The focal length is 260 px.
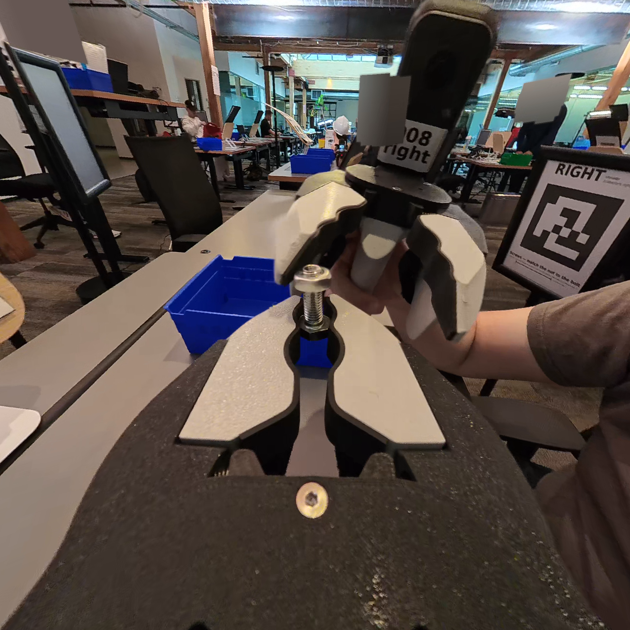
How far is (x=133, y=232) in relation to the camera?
295.3 centimetres

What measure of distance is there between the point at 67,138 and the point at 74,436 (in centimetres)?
78.4

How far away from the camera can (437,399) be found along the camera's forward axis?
7.5 cm

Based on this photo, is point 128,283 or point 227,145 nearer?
point 128,283

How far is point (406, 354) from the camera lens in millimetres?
91

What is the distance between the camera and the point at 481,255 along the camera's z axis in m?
0.12

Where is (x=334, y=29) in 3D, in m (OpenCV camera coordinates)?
(0.335, -4.981, 4.610)

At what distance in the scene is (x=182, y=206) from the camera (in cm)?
131.0

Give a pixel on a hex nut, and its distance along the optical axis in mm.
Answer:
(313, 327), 110 mm

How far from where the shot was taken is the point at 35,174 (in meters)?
2.58

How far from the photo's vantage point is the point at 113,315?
541 millimetres

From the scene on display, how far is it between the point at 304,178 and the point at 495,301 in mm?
1705

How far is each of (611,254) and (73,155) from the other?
4.197 ft

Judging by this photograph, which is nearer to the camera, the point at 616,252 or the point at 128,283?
the point at 616,252

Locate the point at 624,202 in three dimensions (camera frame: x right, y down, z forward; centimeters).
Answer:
(57.4, -20.9, 49.0)

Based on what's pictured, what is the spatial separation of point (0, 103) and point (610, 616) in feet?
20.31

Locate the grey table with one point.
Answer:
(102, 324)

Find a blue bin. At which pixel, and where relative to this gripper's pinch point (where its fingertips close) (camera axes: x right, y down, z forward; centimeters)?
(211, 327), offset (-15.9, 2.7, 26.3)

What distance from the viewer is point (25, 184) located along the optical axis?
92.71 inches

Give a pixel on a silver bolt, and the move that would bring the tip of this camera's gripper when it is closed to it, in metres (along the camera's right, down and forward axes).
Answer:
(313, 300), offset (0.000, 0.002, -0.041)

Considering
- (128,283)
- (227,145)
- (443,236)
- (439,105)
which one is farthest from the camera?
(227,145)
